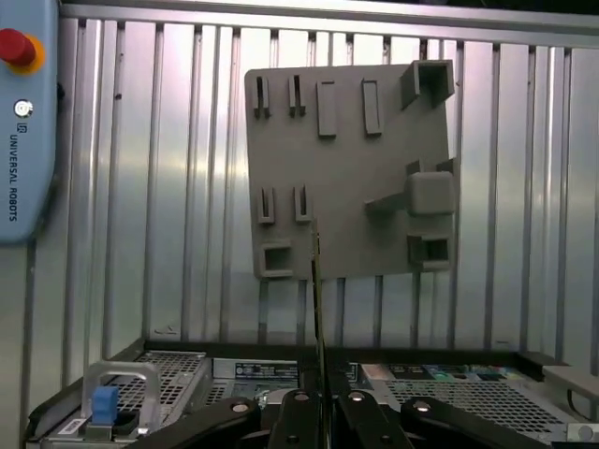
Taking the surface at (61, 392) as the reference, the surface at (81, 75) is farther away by 0.143 meters.
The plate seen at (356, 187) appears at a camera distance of 0.379 meters.
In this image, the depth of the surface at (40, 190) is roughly 0.340 meters.
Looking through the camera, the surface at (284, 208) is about 0.376 meters away.
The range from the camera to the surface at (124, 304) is 0.378 meters.
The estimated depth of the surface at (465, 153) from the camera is 0.392 meters.
